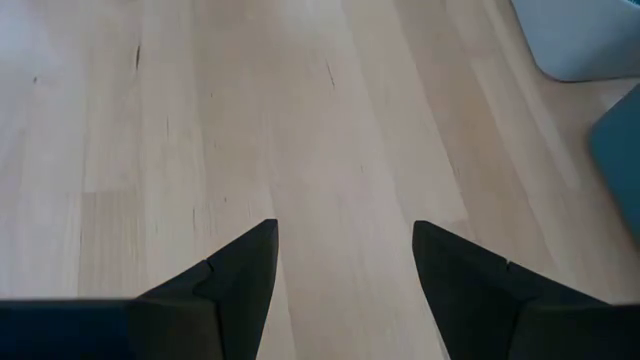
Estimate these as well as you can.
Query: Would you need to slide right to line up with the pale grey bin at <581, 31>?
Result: Yes
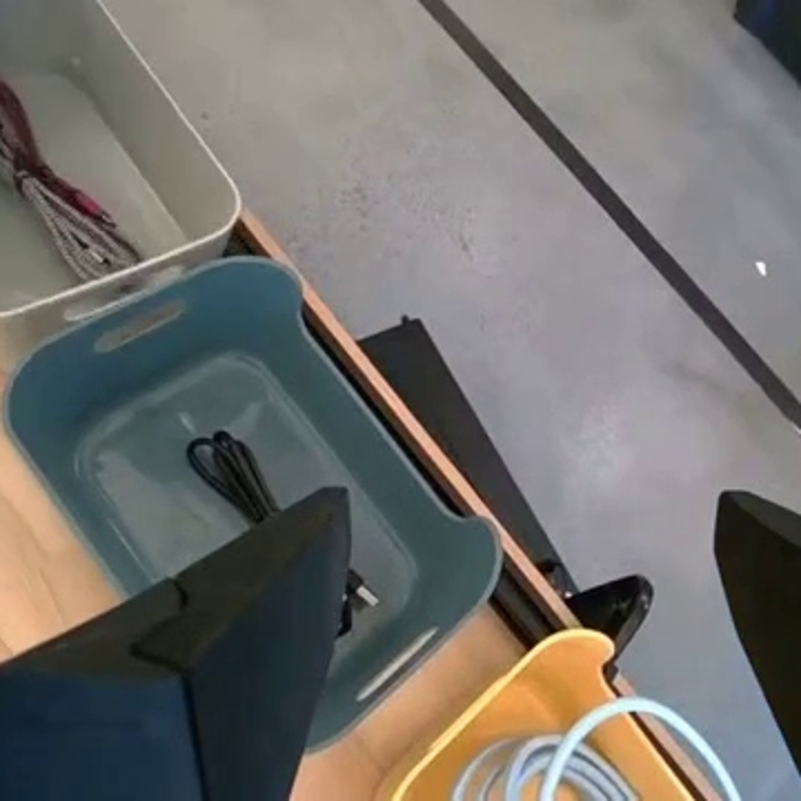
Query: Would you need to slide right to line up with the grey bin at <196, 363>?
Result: No
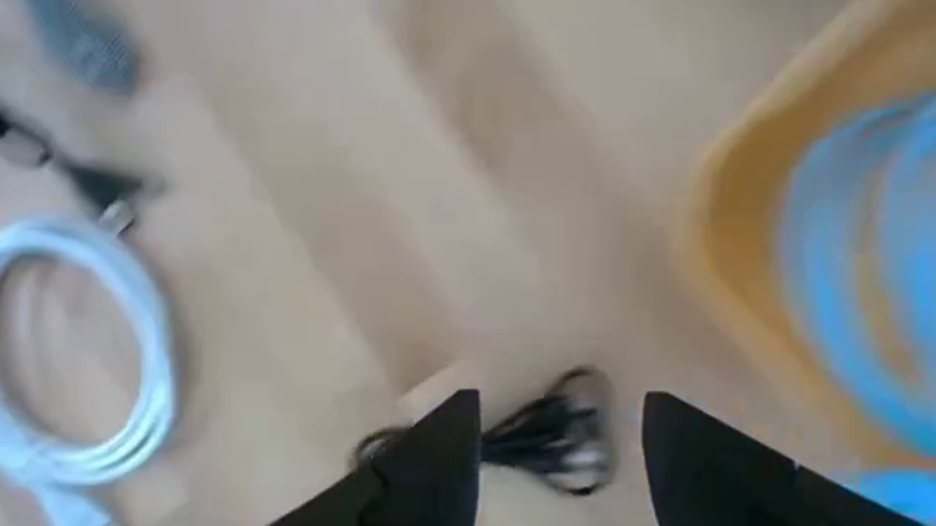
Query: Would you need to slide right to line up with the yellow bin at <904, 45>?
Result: Yes
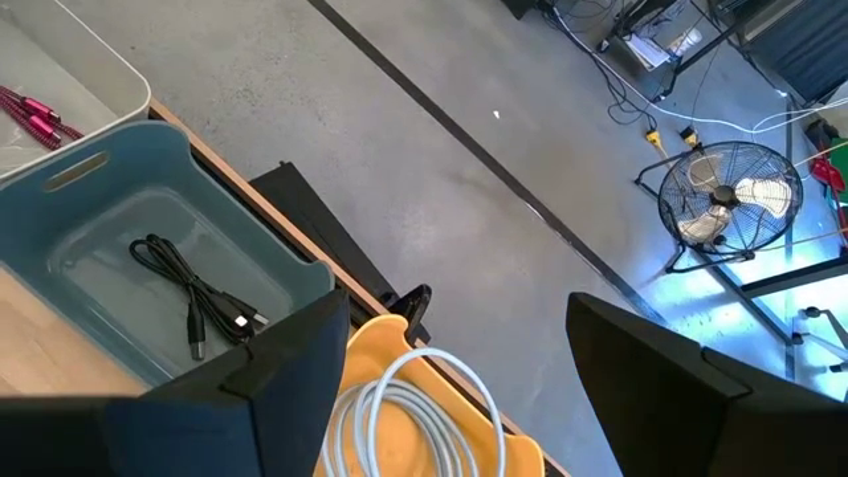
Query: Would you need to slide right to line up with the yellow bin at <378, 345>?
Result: No
